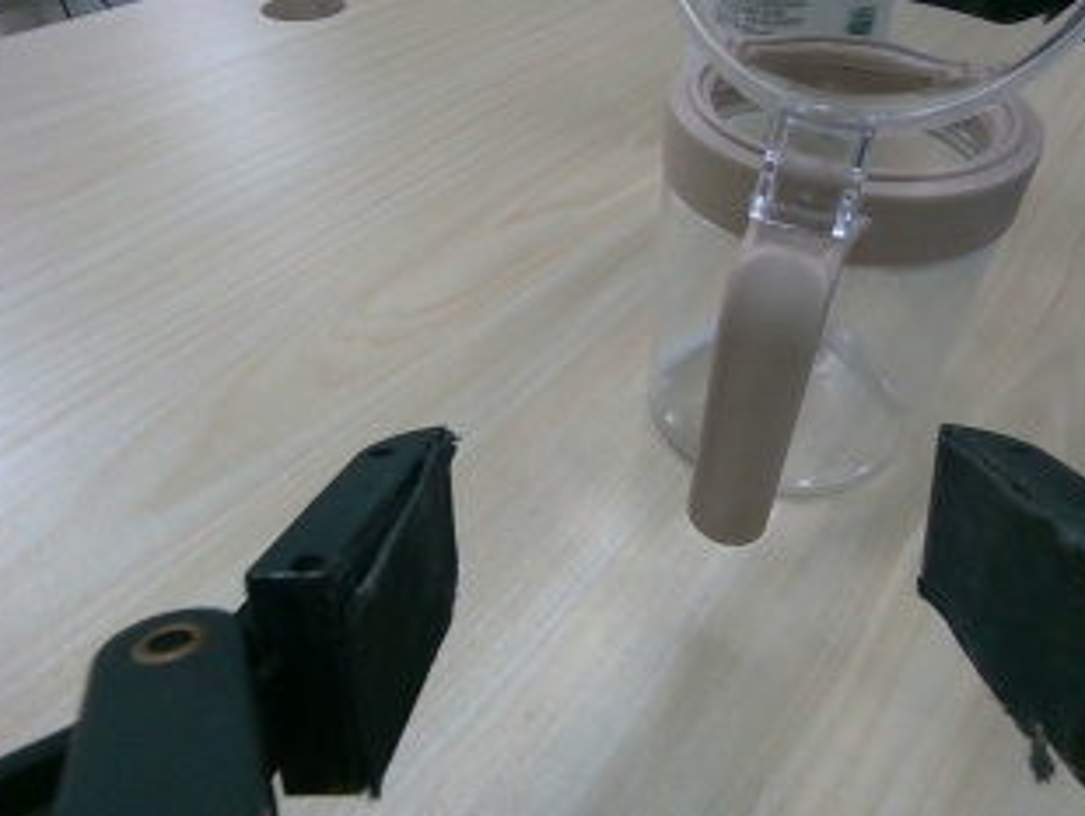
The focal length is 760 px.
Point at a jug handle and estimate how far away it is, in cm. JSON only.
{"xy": [789, 260], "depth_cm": 12.9}
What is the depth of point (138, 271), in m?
0.27
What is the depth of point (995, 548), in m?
0.09
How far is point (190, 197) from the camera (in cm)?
30.1
